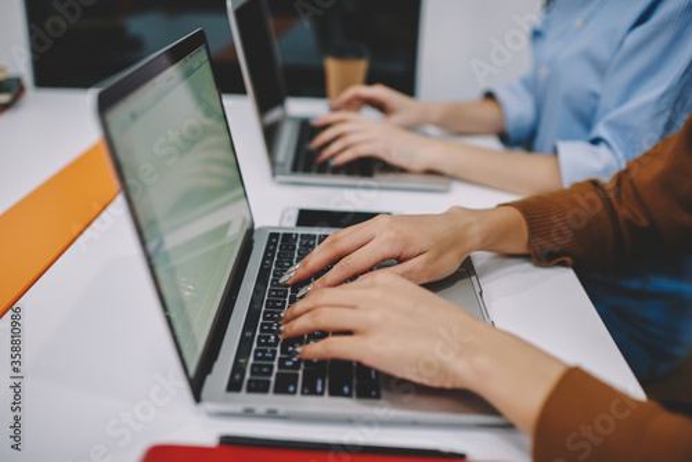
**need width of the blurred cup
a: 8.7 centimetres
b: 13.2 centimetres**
a

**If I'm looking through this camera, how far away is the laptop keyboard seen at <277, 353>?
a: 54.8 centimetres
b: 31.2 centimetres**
a

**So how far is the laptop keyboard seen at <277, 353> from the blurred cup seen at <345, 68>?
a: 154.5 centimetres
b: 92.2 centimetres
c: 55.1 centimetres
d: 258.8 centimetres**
c

